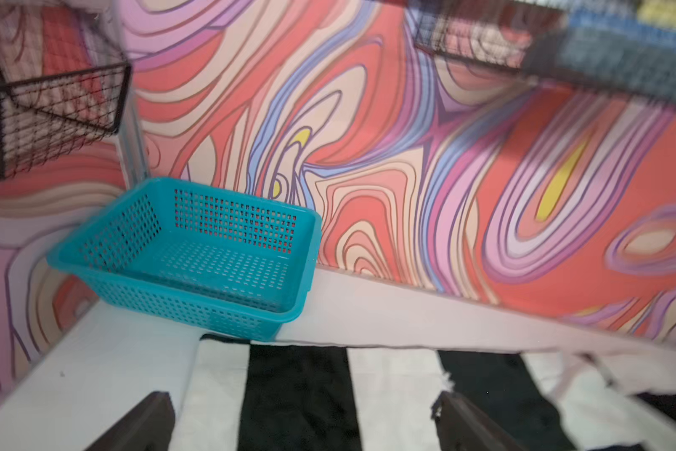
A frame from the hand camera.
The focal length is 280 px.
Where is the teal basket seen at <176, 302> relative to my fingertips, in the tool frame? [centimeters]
16.7 centimeters left / 14.5 centimeters down / 24.9 centimeters forward
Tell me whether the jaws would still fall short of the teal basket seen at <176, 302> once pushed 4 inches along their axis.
yes
